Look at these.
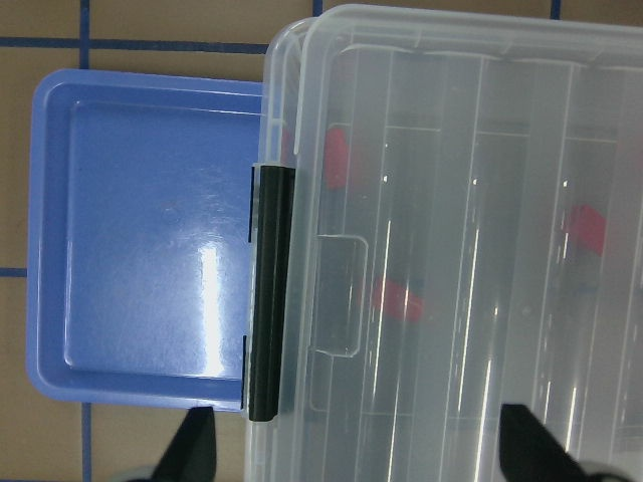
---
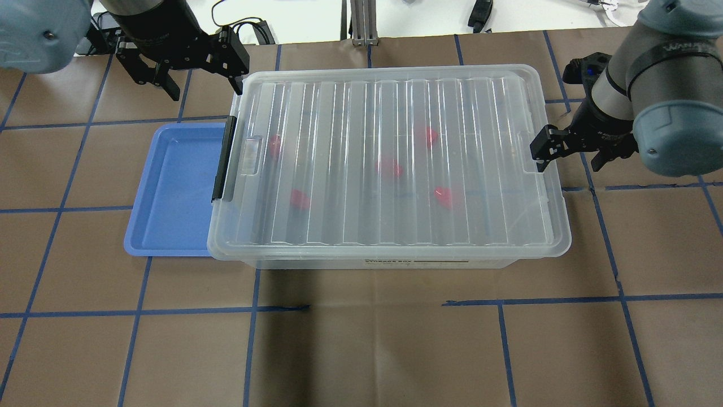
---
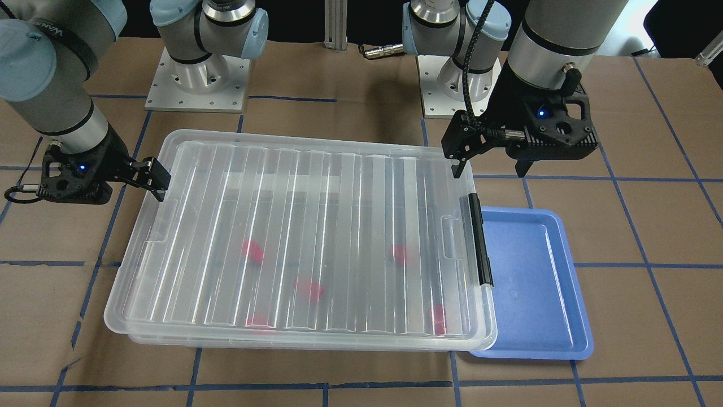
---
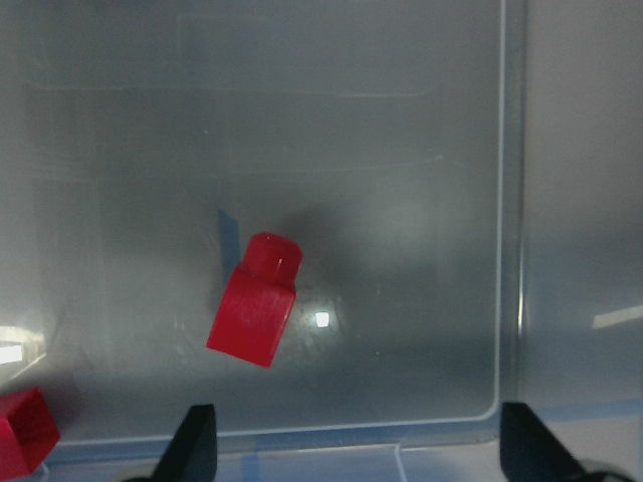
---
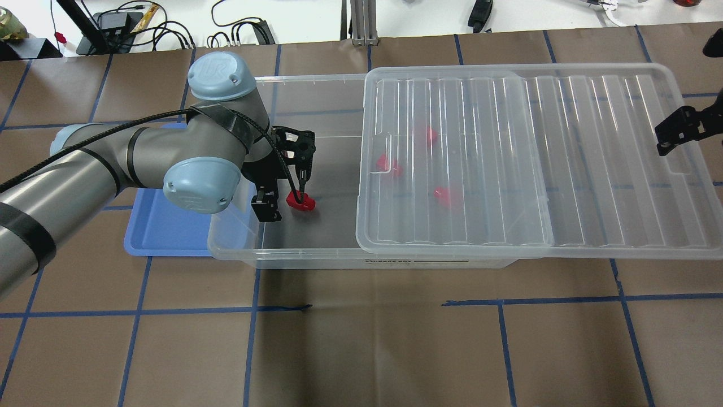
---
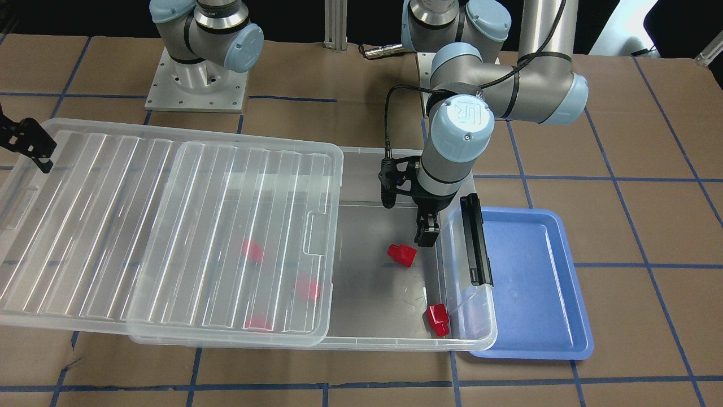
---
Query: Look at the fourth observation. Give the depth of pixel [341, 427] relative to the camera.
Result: 25.9 centimeters
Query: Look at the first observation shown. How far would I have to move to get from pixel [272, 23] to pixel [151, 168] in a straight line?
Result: 19.6 centimeters
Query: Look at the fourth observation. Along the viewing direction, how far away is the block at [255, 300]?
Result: 20.8 centimeters
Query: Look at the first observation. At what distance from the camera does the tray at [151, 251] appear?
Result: 49.0 centimeters
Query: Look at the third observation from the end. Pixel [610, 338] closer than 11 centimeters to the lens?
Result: No
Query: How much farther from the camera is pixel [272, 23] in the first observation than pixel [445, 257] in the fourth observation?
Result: 23.0 centimeters
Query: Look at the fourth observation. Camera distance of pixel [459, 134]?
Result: 24.1 centimeters
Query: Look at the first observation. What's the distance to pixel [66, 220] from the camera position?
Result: 48.5 centimeters
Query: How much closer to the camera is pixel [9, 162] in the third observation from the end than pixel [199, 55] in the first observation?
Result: 25.7 centimeters
